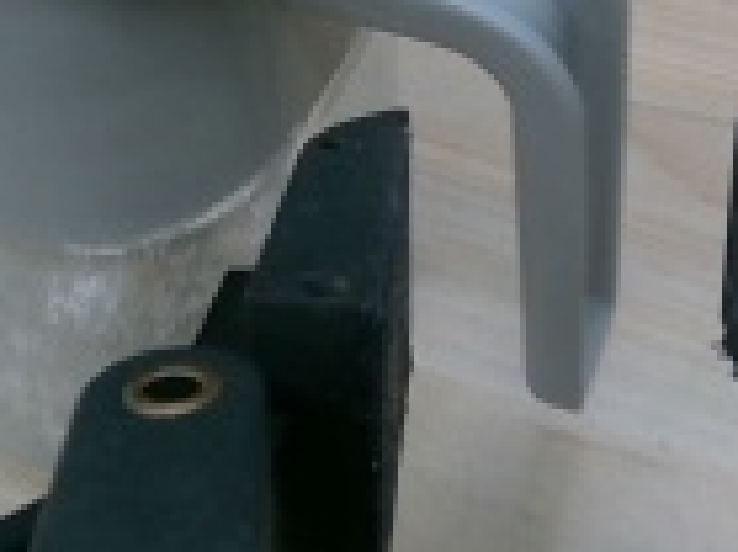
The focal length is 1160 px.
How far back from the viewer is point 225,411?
70 mm

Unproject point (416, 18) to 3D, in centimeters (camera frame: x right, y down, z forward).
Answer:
(0.4, -2.4, 10.4)

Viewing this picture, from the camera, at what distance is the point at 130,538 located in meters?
0.061

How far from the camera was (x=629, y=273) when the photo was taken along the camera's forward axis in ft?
0.668

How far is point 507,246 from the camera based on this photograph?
8.21 inches

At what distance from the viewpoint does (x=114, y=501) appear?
0.064 metres

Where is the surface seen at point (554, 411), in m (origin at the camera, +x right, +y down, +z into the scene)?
(0.030, 0.021, 0.188)

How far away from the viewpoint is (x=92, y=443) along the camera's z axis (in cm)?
6.8

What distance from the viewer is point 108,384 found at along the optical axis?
0.073 metres

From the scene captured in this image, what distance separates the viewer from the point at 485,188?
21.7 centimetres

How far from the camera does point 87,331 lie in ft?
0.447

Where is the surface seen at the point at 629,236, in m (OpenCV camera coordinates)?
(0.048, -0.007, 0.208)
